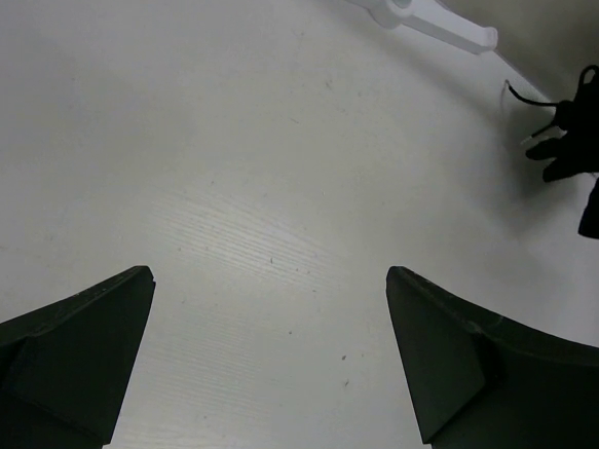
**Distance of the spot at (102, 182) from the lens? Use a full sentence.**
Along the camera's viewing axis, the spot at (102, 182) is 31.9 cm out.

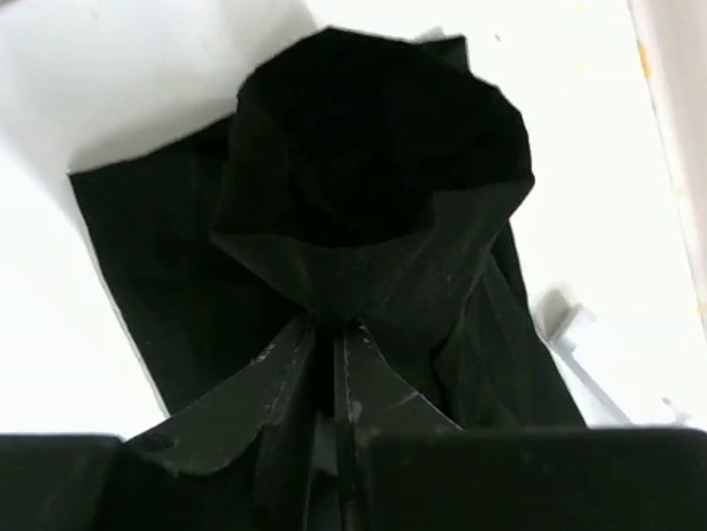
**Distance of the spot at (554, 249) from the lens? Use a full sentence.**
Along the camera's viewing axis, the spot at (554, 249) is 38.7 cm out.

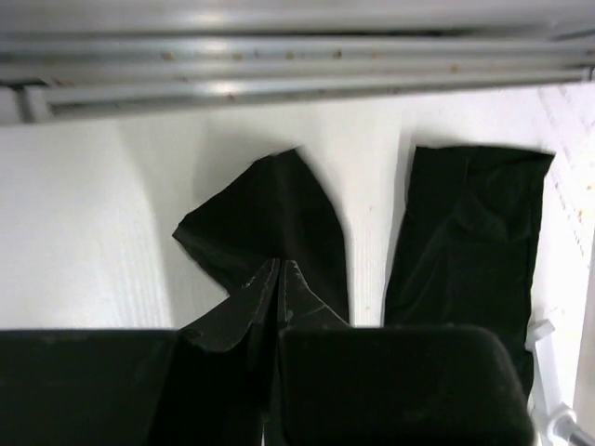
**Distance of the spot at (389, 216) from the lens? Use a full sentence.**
Along the camera's viewing axis, the spot at (389, 216) is 36.1 cm out.

